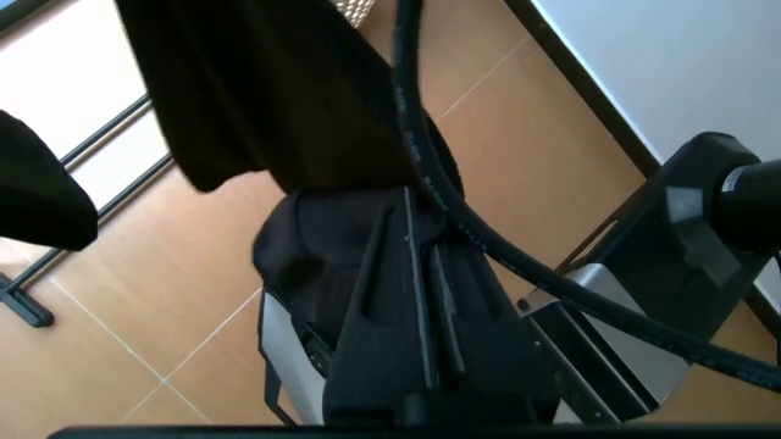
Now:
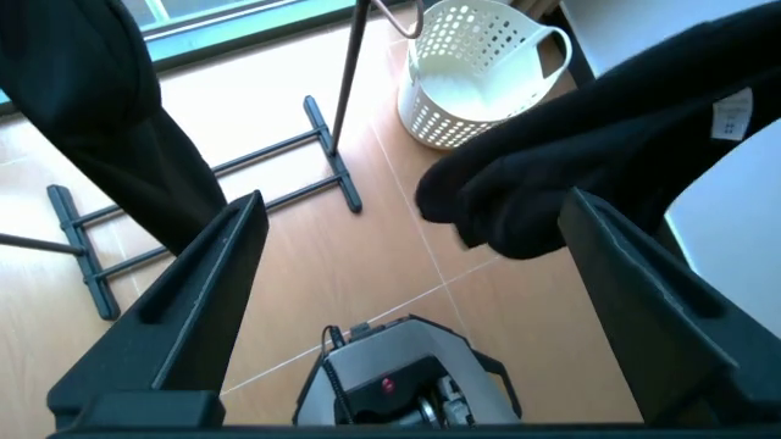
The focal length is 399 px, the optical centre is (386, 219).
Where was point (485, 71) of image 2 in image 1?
out of view
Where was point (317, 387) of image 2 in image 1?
[269, 312]
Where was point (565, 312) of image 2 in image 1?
[499, 171]
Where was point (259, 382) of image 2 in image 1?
[225, 331]
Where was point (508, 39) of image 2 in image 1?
out of view
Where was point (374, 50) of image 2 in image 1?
out of view
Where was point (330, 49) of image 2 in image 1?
out of view
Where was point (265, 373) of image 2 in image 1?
[227, 321]
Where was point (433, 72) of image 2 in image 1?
out of view
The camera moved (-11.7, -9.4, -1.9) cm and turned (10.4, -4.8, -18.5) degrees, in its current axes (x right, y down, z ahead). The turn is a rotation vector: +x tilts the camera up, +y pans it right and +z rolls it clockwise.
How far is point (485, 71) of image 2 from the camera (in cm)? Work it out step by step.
Match in image 1: out of view, so can't triangulate
Depth by eye ~ 132.3 cm
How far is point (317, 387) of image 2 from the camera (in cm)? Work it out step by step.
Match in image 1: (269, 312)
Lens distortion: small
Without the rotation = (269, 312) rotated by (-10.4, 4.8, 18.5) degrees = (263, 349)
Disparity in x = 263 - 317 = -54 px
Pixels from centre = 263 - 386 = -123 px
Depth = (focal length * move right - pixels from centre * move ahead) / disparity = (399 * (-11.7) - (-123) * (-1.9)) / (-54) = (-4668.3 - 233.7) / (-54) = -4902 / (-54) = 90.8 cm
